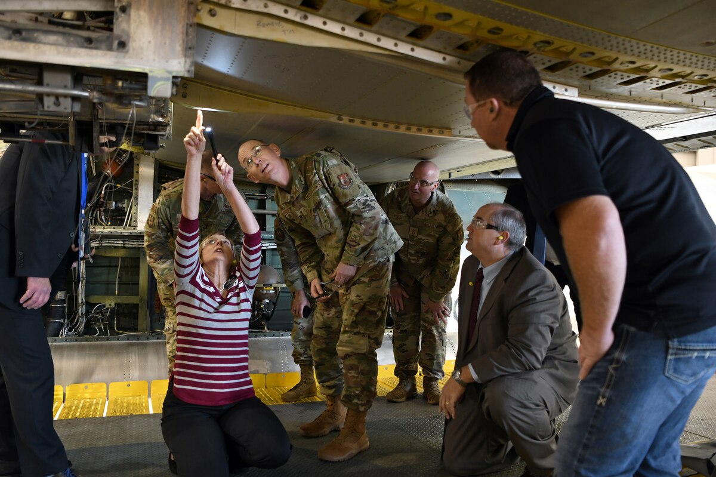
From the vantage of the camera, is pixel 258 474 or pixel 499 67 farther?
pixel 258 474

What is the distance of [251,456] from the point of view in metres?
2.45

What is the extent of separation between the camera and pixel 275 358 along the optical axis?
5.55 meters

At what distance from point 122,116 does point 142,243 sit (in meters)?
3.81

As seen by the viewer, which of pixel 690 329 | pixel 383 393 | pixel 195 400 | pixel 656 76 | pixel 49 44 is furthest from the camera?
pixel 383 393

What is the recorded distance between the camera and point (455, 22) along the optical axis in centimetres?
253

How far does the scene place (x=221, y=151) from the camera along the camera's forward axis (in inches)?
220

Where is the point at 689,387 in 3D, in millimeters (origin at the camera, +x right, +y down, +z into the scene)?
(925, 416, 1472)

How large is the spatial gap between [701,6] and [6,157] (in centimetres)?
340

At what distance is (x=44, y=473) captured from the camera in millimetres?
2512

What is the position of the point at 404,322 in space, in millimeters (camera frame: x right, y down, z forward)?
(416, 757, 4746)

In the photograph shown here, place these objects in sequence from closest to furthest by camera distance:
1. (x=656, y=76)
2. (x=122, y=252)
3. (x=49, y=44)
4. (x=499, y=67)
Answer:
(x=499, y=67)
(x=49, y=44)
(x=656, y=76)
(x=122, y=252)

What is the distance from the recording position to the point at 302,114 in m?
3.81

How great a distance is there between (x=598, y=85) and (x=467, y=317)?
170cm

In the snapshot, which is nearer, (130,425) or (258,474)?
(258,474)

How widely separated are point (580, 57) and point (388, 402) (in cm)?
303

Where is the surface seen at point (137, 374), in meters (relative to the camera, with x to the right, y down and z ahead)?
(-2.13, 1.31, 5.10)

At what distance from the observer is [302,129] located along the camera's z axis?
4.26m

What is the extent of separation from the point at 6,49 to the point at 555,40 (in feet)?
8.12

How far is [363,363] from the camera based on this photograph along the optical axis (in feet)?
10.8

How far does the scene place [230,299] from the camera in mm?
2641

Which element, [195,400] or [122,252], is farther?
[122,252]

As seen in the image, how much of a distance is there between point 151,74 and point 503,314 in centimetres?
210
